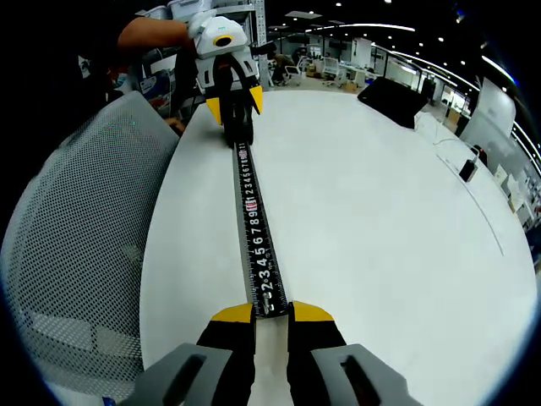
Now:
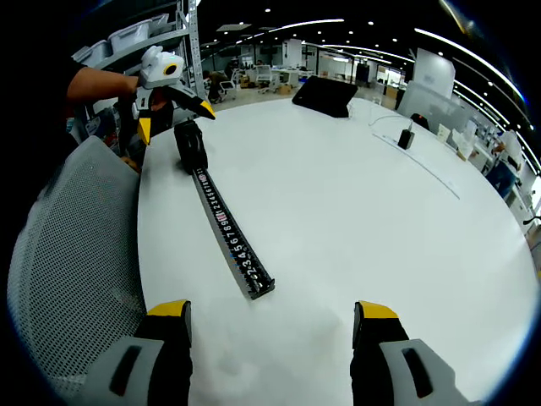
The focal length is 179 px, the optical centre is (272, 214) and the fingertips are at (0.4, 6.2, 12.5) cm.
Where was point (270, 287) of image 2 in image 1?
[282, 313]
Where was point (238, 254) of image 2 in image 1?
[258, 259]
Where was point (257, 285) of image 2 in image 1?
[267, 306]
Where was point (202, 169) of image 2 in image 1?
[245, 144]
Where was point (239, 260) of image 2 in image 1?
[257, 266]
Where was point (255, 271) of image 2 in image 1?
[271, 289]
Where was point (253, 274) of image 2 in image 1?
[268, 291]
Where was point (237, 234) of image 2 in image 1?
[263, 233]
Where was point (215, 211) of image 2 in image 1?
[246, 198]
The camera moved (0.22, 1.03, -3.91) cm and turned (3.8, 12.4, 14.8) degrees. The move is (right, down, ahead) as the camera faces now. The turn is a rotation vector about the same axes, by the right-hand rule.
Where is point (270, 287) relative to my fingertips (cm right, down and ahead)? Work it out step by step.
Same point in image 1: (282, 313)
Lens distortion: too large to triangulate
Estimated depth ≈ 15.3 cm
Right of the camera ≈ -0.2 cm
Down from the camera ≈ 6.6 cm
Offset = (right, down, depth) − fingertips = (-0.2, 6.6, 15.3) − (0.4, 6.2, 12.5) = (-0.6, 0.4, 2.8) cm
Would the fingertips close on that exact spot? no
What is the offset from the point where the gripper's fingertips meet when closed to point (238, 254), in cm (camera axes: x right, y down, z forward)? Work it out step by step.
Same point in image 1: (258, 259)
Lens distortion: small
Without the rotation = (258, 259) rotated by (-3.8, -12.4, -14.8) degrees = (232, 281)
Shift in y = 281 − 254 = 27 px
Pixels from centre = 281 − 214 = 67 px
Depth = (focal length × move down − pixels from centre × move ahead) ÷ shift = (179 × 1.03 − 67 × (-3.91)) ÷ 27 = (184.37 − (-261.97)) ÷ 27 = 446.34 ÷ 27 = 16.5 cm
Right of the camera = (x − centre x) × depth ÷ focal length = (238 − 272) × 16.5 ÷ 179 = -3.1 cm
Down from the camera = (y − centre y) × depth ÷ focal length = (254 − 214) × 16.5 ÷ 179 = 3.7 cm
Offset = (right, down, depth) − fingertips = (-3.1, 3.7, 16.5) − (0.4, 6.2, 12.5) = (-3.5, -2.5, 4.0) cm
Would the fingertips close on that exact spot? no
